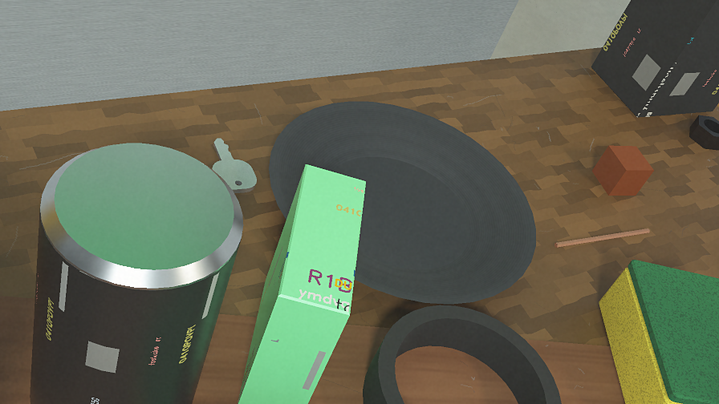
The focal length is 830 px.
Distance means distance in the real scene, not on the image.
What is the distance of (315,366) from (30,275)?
0.148 meters

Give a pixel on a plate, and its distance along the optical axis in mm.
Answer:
(415, 199), 502 mm

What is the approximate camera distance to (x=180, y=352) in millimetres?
290

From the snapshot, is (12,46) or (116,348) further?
(12,46)

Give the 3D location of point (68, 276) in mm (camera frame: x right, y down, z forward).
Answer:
(-91, 23, 258)

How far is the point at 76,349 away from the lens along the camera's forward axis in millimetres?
279

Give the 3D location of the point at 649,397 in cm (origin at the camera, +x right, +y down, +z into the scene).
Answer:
(14.6, 9.9, 41.7)

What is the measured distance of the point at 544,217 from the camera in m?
0.534

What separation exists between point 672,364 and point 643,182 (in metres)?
0.191

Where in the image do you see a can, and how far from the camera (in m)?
(130, 276), 0.253 m

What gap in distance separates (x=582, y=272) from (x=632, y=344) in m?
0.073

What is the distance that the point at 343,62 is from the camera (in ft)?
2.722

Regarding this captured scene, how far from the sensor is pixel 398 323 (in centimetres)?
40.0

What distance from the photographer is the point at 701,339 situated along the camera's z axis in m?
0.432

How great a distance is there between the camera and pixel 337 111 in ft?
1.697

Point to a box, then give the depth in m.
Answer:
[306,290], 0.318 m

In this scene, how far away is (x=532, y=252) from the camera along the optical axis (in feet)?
1.559

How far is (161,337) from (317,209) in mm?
99

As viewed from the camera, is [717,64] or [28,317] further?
[717,64]

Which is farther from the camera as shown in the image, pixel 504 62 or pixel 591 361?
pixel 504 62

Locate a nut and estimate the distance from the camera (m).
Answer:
(705,132), 0.651 m
